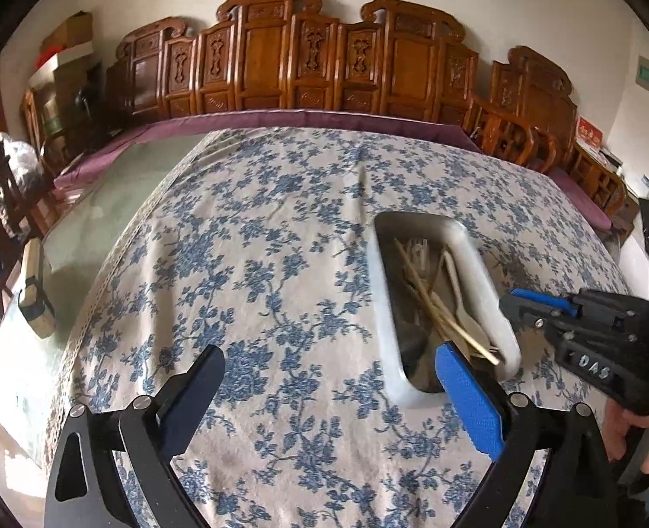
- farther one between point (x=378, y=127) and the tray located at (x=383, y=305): point (x=378, y=127)
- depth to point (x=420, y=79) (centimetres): 99
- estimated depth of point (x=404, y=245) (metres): 0.33
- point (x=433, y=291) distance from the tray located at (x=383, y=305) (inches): 4
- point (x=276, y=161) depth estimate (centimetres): 48
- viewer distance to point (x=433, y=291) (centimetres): 28
